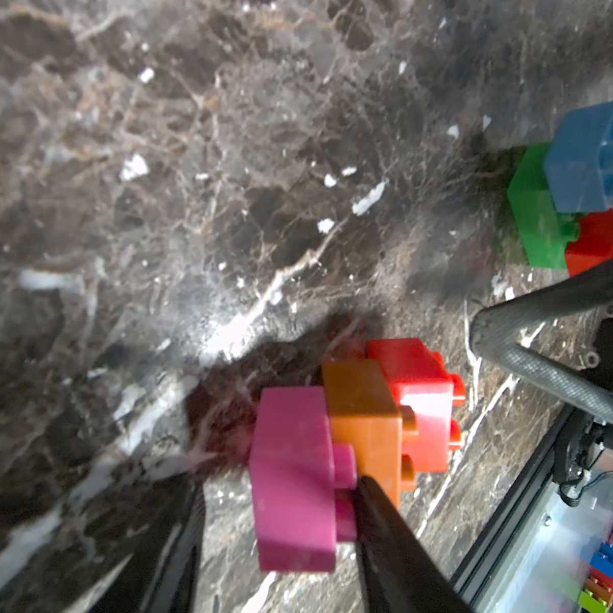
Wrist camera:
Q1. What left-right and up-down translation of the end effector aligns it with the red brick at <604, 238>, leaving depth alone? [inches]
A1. 7.1 in right, 1.2 in up

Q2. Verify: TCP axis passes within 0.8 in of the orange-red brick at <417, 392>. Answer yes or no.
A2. no

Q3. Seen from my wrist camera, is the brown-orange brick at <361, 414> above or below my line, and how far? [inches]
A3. 0.8 in up

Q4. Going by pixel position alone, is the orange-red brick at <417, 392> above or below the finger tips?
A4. above

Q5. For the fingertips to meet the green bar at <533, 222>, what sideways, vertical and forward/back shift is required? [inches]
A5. 5.7 in right, 1.4 in up, 4.9 in forward

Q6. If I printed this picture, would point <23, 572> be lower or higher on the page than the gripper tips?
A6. lower

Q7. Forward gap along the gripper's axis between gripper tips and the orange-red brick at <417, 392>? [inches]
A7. 0.8 in

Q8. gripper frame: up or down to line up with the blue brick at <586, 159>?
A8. up

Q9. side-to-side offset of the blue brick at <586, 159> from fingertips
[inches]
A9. 5.3 in right

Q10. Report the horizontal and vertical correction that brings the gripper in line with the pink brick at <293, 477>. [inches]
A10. 0.2 in right, 0.7 in up

